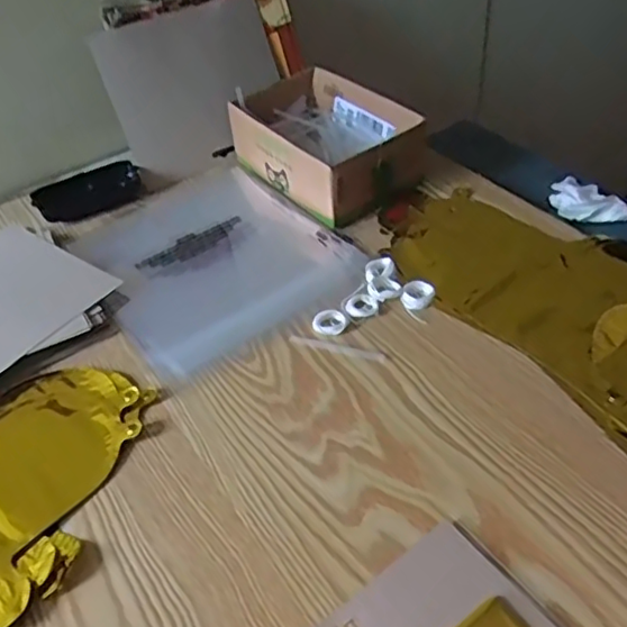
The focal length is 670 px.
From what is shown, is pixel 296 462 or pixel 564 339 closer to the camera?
pixel 296 462

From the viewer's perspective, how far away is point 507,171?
712 millimetres

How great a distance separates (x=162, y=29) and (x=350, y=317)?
402 millimetres

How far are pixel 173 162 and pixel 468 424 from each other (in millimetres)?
460

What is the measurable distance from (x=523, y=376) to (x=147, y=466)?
28.5 cm

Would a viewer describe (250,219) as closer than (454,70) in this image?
Yes

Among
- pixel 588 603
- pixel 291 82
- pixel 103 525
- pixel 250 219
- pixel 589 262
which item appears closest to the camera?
pixel 588 603

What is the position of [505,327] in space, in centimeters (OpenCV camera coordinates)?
(15.5, 1.1, 54.2)

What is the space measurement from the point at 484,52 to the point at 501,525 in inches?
34.88

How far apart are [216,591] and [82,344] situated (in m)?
0.252

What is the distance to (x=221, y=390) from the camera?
1.711 feet

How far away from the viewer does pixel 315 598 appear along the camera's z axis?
0.397 meters

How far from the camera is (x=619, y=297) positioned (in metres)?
0.554

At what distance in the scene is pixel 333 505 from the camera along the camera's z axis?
1.447ft

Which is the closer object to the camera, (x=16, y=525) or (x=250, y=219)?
(x=16, y=525)

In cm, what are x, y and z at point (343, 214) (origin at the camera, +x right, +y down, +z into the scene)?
(2.8, -9.5, 63.6)

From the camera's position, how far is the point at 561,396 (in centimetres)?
49.0

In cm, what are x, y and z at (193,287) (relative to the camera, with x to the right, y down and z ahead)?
(-11.0, -2.4, 61.3)

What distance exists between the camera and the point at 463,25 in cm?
109.6

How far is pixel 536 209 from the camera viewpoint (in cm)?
66.3

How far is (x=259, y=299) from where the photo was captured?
59.2cm

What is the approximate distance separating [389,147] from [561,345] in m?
0.255

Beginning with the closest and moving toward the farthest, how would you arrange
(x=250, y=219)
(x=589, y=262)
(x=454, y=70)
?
(x=589, y=262)
(x=250, y=219)
(x=454, y=70)
